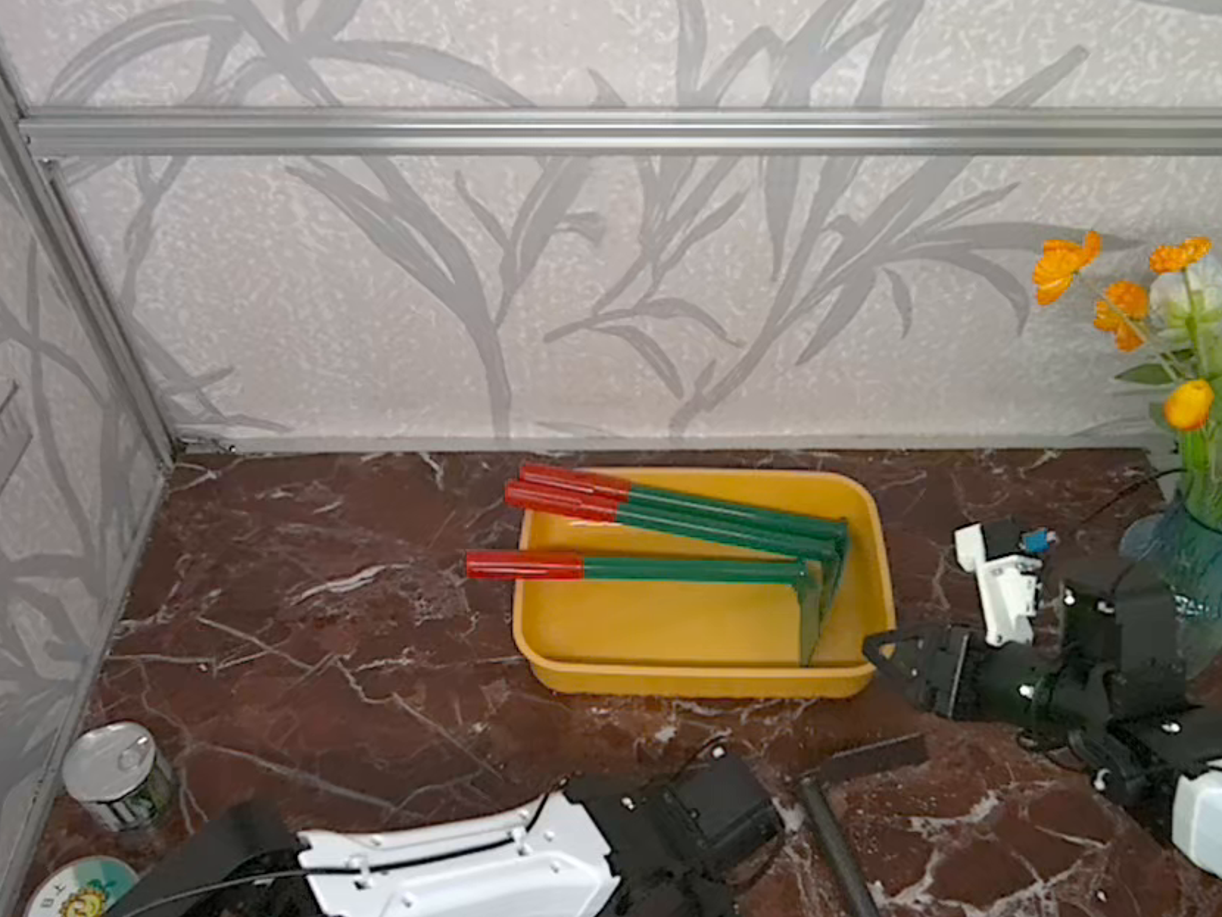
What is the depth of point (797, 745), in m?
0.99
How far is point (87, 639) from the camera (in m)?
1.12
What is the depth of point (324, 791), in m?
0.96
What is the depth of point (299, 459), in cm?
124.1
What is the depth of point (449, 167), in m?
1.01
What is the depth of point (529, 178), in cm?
102.6
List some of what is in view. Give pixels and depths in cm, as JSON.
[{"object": "blue glass vase", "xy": [1200, 555], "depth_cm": 92.9}, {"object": "upright metal tin can", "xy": [115, 769], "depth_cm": 91.5}]
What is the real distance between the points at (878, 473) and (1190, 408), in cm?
40.1
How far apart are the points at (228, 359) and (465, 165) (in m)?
0.37
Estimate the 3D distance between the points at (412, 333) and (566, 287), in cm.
17.7
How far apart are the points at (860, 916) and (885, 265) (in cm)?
63.0
